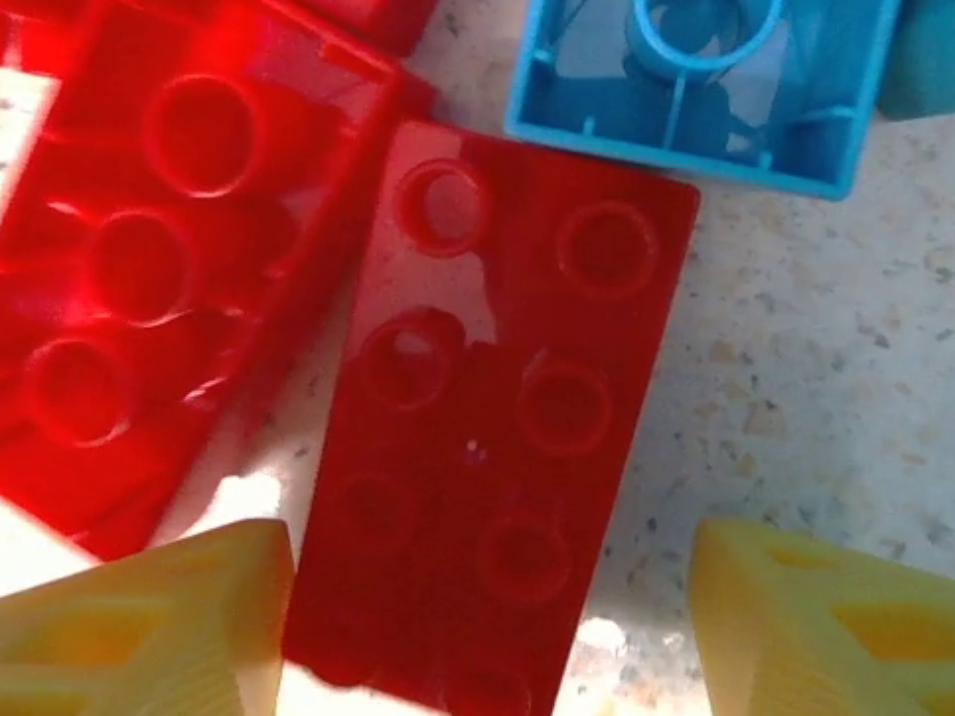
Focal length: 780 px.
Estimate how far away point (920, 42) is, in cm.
6.8
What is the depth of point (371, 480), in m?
0.08
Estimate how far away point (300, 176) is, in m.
0.08
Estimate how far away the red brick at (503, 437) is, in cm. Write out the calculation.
Actual size ≈ 3.1 cm
Endpoints: (334, 395), (623, 467)
Size in pixels = √((623 − 334)² + (467 − 395)²) = 298 px
Distance from the camera = focal length × actual size / size in pixels = 780 × 3.1 / 298 = 8.1 cm
